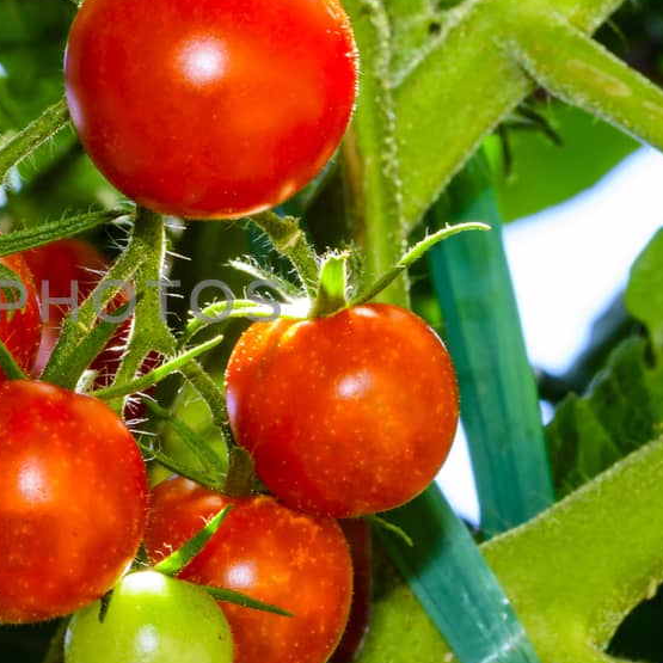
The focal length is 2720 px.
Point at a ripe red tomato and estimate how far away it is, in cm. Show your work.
Position in the image: (212, 75)
Opposite edges: (71, 110), (350, 44)
Size in the image = sqrt((350 - 71)^2 + (110 - 44)^2) = 287 px
Physical size ≈ 2.7 cm
Distance = focal length * physical size / size in the image = 2720 * 2.7 / 287 = 25.6 cm
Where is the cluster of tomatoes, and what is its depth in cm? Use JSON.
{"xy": [68, 458], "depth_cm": 26.5}
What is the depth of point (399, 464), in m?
0.27
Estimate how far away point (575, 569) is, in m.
0.31
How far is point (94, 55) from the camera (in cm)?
25.7
